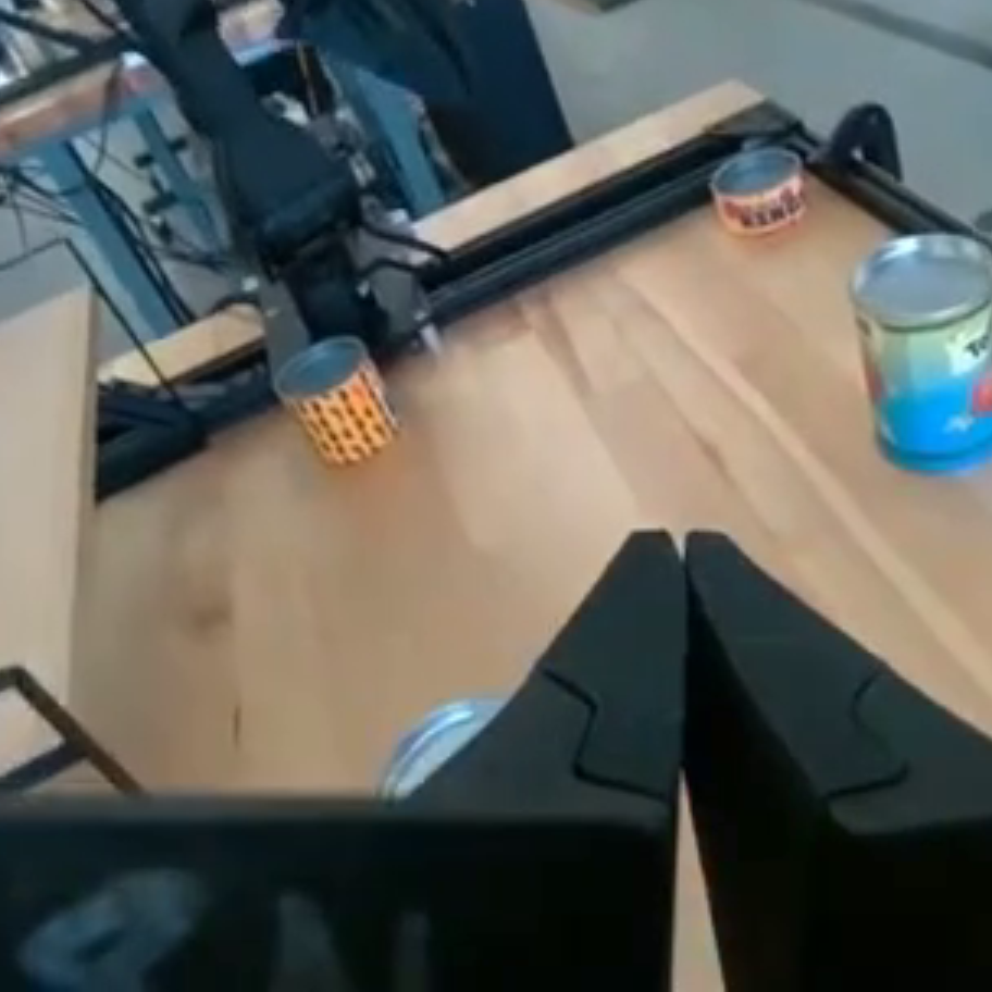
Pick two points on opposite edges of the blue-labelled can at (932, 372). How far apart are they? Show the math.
True span ≈ 11.6 cm
Opposite edges: (921, 235), (940, 472)
Span in the image = √((940 - 921)² + (472 - 235)²) = 238 px
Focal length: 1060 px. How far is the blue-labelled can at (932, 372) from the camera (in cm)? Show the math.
Distance from the camera = focal length · true span / span in the image = 1060 · 11.6 / 238 = 51.7 cm
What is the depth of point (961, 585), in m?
0.470
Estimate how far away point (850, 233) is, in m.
0.721
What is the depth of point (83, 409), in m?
0.550
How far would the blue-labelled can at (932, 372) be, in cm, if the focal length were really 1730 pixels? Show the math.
Distance from the camera = focal length · true span / span in the image = 1730 · 11.6 / 238 = 84.3 cm
